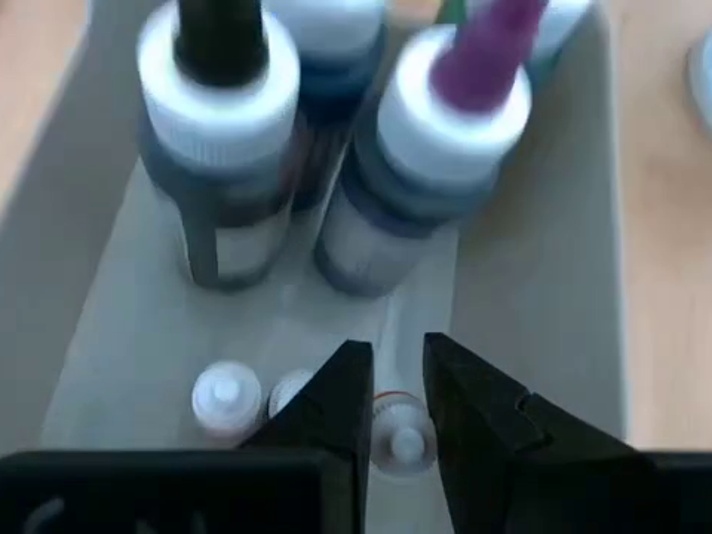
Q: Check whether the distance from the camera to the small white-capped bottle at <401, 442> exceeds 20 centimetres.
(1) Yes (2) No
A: 2
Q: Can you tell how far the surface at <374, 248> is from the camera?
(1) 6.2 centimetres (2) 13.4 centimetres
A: 2
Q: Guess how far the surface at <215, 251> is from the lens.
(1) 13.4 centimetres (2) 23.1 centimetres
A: 1
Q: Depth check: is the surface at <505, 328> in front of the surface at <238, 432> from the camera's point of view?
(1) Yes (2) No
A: 2
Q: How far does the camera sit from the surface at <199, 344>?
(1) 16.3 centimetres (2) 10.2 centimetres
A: 1
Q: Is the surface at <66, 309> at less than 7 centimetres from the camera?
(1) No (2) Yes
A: 1
